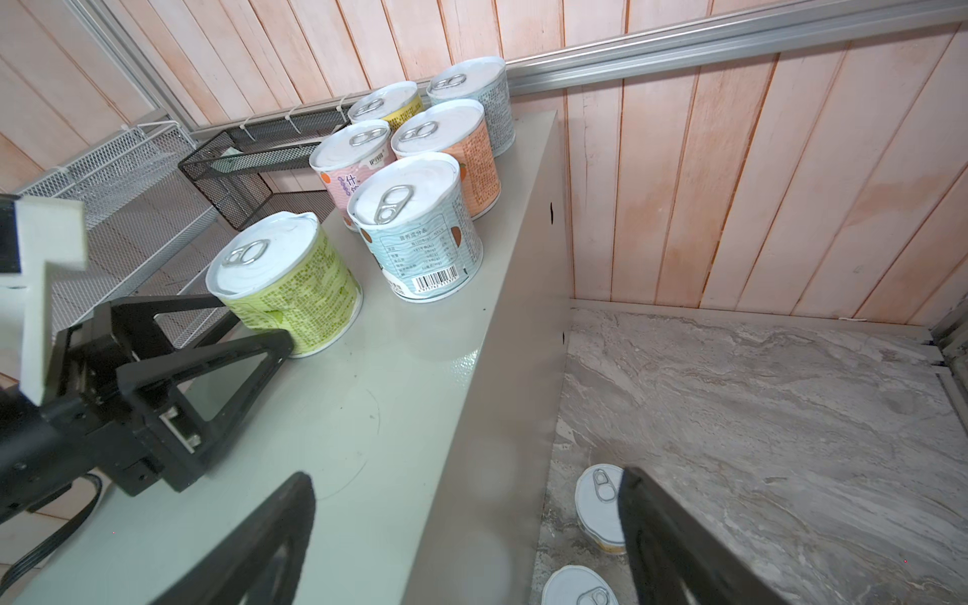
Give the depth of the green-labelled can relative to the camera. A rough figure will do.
Looks like 20 centimeters.

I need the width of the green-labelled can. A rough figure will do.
Around 10 centimeters across.

